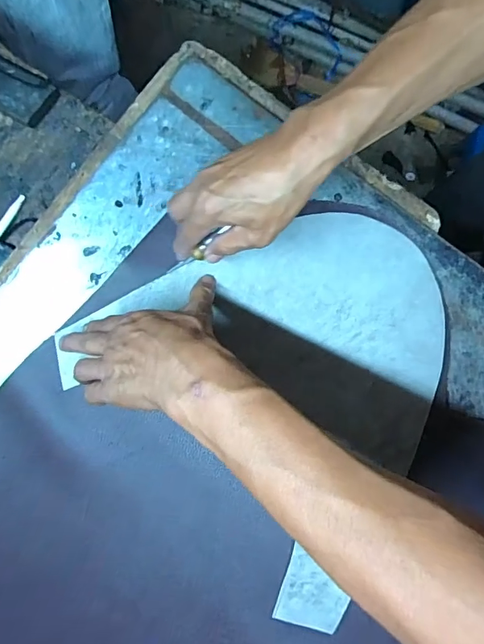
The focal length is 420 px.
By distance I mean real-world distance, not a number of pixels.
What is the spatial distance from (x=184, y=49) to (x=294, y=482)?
1.351 ft

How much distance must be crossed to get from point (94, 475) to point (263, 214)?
0.961 ft

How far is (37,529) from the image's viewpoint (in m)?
0.410

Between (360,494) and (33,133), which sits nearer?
(360,494)

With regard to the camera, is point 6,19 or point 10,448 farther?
point 6,19

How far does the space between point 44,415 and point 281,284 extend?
25.9cm

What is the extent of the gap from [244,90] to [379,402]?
32.9 cm

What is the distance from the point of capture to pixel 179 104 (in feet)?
1.307

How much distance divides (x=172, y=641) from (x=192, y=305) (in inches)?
11.51

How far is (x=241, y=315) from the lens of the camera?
0.396 metres

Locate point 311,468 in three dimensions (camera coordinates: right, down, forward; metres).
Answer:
(0.037, 0.076, 0.226)

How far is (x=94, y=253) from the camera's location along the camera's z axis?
0.403 metres

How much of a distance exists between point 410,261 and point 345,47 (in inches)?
50.21

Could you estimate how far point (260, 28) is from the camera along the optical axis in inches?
53.20

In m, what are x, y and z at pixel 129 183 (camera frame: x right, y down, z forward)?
(-0.110, -0.136, 0.402)

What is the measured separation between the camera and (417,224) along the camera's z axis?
393mm

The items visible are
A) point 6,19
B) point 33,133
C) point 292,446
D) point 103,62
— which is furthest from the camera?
point 103,62

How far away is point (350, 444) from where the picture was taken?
1.252 feet

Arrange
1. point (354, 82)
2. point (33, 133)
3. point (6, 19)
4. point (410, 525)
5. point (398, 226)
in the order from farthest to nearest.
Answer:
point (6, 19), point (33, 133), point (398, 226), point (354, 82), point (410, 525)

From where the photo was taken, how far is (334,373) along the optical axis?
38.9 centimetres

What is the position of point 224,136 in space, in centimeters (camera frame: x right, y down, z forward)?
(-1.7, -18.4, 40.1)

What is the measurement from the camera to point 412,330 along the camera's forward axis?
0.388 meters

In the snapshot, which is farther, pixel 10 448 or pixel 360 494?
pixel 10 448
